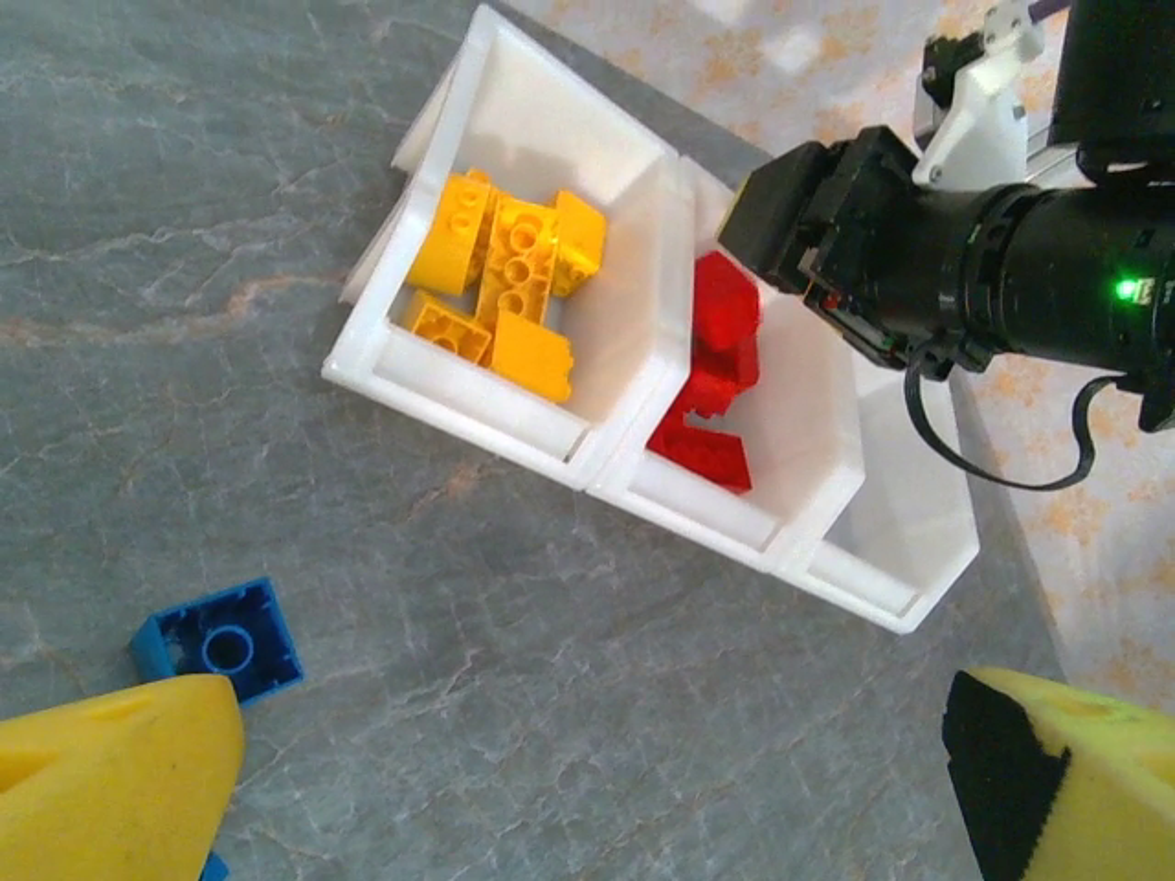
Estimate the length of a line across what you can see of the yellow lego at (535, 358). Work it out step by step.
Actual size ~ 3.7 cm
Endpoints: (494, 339), (567, 373)
Apparent size = sqrt((567 - 494)**2 + (373 - 339)**2) = 81 px
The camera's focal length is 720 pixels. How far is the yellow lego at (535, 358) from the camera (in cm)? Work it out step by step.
Depth = focal length * actual size / apparent size = 720 * 3.7 / 81 = 32.9 cm
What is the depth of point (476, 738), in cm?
27.3
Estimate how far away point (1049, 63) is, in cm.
62.4
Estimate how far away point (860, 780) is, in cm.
39.5
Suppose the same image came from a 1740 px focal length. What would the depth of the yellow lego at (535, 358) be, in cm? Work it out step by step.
Depth = focal length * actual size / apparent size = 1740 * 3.7 / 81 = 79.5 cm
